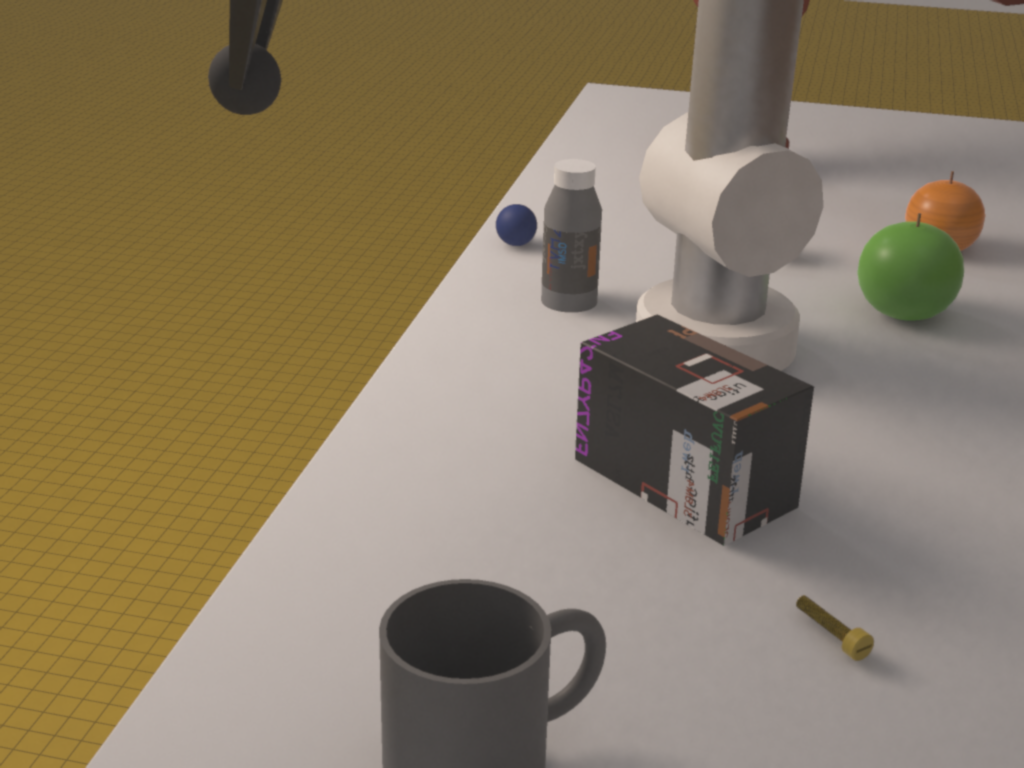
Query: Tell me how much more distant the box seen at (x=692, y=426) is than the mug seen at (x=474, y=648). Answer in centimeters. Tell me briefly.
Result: Looks like 15.1 cm.
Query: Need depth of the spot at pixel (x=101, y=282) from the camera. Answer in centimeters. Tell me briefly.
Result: About 285.5 cm.
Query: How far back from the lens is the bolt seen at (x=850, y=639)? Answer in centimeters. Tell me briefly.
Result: Roughly 73.0 cm from the viewpoint.
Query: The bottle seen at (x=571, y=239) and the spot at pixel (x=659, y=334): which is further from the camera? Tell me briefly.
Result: The bottle seen at (x=571, y=239) is more distant.
